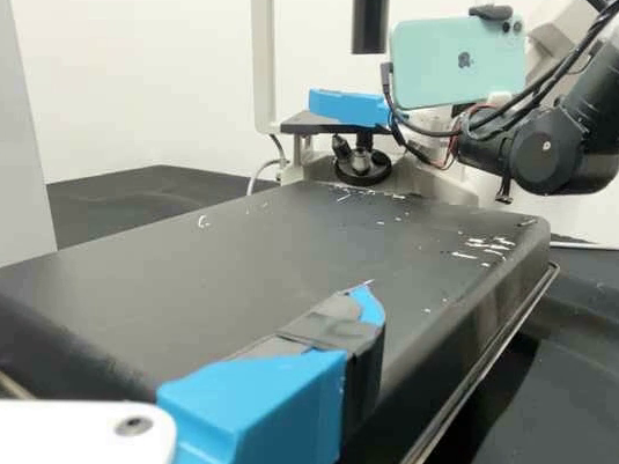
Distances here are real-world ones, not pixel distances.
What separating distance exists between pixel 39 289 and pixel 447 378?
0.209 meters

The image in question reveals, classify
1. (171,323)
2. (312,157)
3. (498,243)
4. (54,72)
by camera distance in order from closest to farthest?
1. (171,323)
2. (498,243)
3. (312,157)
4. (54,72)

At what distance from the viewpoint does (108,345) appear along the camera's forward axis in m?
0.212

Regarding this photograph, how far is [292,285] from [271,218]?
13.0 cm

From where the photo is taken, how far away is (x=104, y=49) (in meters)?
1.020

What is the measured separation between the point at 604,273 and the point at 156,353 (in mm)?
498

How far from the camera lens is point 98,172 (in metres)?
1.063

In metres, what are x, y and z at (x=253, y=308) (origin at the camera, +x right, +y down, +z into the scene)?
(-0.027, 0.038, 0.252)

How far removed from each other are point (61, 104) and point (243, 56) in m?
0.361

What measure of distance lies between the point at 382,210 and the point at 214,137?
684 mm

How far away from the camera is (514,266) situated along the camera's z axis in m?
0.331

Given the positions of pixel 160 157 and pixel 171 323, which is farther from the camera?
pixel 160 157

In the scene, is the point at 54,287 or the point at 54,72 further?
the point at 54,72

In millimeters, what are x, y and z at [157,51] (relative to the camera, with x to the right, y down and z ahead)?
(-306, -364, 1049)

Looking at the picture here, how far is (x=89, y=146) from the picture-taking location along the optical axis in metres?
1.040

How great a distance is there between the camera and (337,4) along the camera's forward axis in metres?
0.836

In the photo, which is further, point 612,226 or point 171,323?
point 612,226

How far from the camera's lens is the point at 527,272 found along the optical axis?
0.355 m

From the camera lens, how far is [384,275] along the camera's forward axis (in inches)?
11.74

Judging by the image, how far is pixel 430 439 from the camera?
234 millimetres

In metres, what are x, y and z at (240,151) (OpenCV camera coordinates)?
(-0.137, -0.160, 1.019)

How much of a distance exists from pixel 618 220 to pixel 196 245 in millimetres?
588

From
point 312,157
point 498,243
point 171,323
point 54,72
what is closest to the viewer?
point 171,323
